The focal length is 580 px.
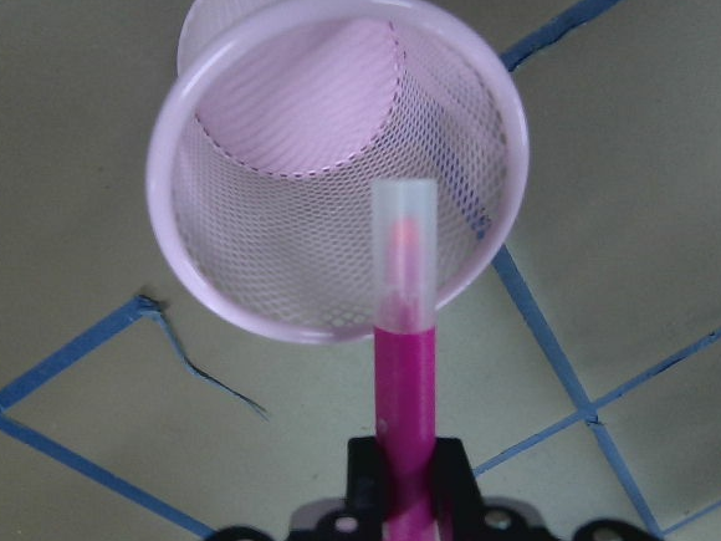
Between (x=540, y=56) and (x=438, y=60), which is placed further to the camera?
(x=540, y=56)

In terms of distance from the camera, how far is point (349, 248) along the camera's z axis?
0.186 metres

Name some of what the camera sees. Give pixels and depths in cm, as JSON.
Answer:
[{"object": "pink pen", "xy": [407, 363], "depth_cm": 14.2}, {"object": "pink cup", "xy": [246, 246], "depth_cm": 17.0}]

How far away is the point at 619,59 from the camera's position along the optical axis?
0.239 meters

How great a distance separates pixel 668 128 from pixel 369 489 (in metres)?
0.225

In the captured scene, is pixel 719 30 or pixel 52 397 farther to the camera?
pixel 52 397

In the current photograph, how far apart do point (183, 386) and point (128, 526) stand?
0.385 feet

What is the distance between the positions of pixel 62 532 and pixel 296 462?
138 mm

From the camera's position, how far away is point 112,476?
312mm

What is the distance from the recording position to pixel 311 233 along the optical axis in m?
0.193

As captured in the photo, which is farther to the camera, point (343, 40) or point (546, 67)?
point (546, 67)

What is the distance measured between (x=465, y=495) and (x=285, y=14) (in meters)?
0.105

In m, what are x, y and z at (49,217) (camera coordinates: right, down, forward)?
(-0.120, -0.021, 0.222)

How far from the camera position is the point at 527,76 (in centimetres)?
23.4

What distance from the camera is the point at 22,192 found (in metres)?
0.214

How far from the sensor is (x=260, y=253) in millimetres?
173

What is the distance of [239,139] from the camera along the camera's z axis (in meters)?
0.216

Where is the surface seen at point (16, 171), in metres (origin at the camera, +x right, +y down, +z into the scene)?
(-0.125, -0.036, 0.209)
